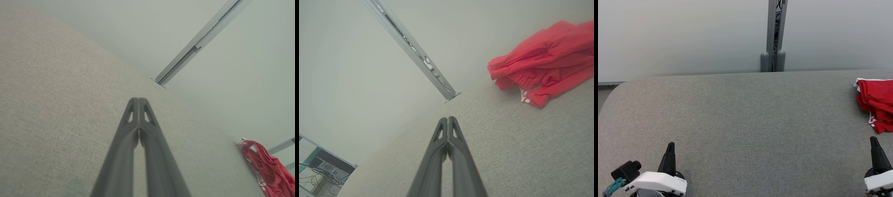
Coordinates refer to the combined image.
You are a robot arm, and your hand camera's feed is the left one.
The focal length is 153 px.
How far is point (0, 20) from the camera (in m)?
0.242
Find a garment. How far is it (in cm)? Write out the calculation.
Pixel: (268, 169)
Opposite edges: (257, 179), (279, 160)
Apparent span = √((279 − 257)² + (179 − 160)²) = 29 px
True span ≈ 8.4 cm
Depth = focal length × true span / apparent span = 153 × 8.4 / 29 = 44.3 cm
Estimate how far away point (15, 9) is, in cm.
28.6
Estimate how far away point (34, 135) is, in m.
0.160
